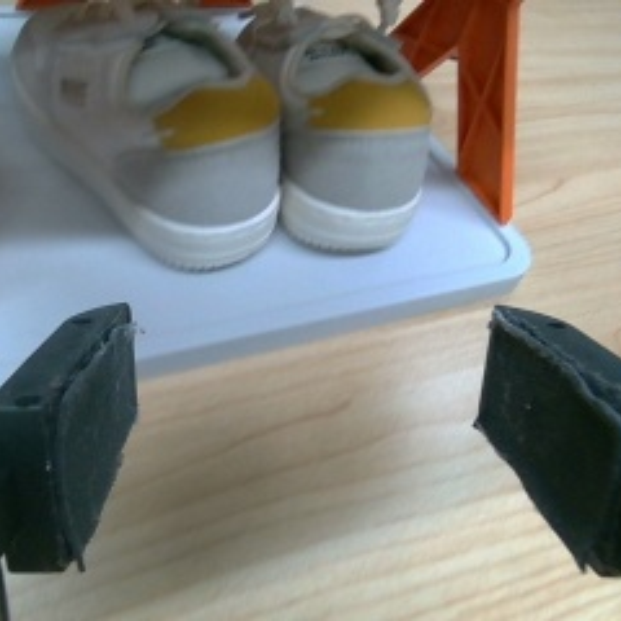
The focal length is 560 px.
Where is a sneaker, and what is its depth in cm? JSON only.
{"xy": [148, 97], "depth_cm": 18.4}
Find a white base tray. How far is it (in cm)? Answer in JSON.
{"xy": [47, 260], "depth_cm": 21.2}
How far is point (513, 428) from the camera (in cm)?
8.7
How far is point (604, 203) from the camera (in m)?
0.304
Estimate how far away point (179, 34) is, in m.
0.198
